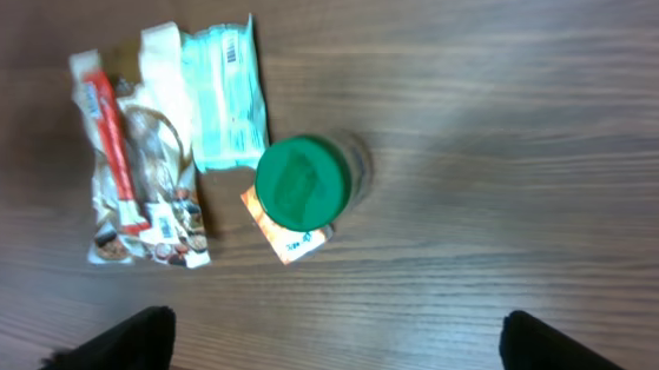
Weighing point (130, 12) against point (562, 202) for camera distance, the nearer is point (562, 202).
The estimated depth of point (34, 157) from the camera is 47 cm.
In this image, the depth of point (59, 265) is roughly 49 cm.
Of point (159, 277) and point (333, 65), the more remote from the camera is point (159, 277).
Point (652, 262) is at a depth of 27 cm.
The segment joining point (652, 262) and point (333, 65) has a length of 28 cm.
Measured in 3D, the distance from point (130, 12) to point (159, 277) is 28 cm.
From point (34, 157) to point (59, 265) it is 14 cm.
